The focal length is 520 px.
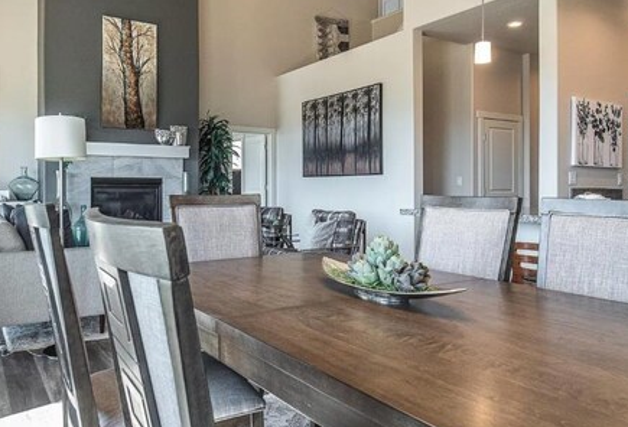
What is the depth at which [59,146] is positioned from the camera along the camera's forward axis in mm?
3740

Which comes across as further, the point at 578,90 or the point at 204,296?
the point at 578,90

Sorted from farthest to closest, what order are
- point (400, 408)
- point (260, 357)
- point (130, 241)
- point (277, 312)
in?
point (277, 312)
point (260, 357)
point (400, 408)
point (130, 241)

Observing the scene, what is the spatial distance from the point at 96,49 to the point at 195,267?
501 cm

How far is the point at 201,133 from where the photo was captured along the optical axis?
718 cm

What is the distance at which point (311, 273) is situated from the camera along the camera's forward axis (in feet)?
6.29

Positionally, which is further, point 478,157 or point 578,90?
point 478,157

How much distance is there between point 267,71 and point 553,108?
188 inches

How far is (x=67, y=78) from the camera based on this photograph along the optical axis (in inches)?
229

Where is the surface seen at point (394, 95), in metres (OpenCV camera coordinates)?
(0.93, -1.38, 6.07)

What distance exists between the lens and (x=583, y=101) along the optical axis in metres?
4.62

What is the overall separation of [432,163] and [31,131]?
17.3 ft

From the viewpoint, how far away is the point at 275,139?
8.33 m

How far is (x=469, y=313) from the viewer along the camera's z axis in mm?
1337

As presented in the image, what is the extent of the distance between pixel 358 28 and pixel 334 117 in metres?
2.64

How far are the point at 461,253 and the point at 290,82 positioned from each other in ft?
20.8

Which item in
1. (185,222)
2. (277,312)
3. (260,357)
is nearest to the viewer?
(260,357)

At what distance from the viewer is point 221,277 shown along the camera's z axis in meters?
1.81

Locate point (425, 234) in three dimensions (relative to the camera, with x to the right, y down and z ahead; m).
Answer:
(0.47, 0.09, 2.25)

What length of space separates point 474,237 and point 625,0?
13.7 feet

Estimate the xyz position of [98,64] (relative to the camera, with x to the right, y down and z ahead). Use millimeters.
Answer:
(-2587, -1796, 5987)

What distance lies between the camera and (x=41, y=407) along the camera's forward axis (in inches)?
96.8

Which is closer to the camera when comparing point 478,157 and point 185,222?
point 185,222
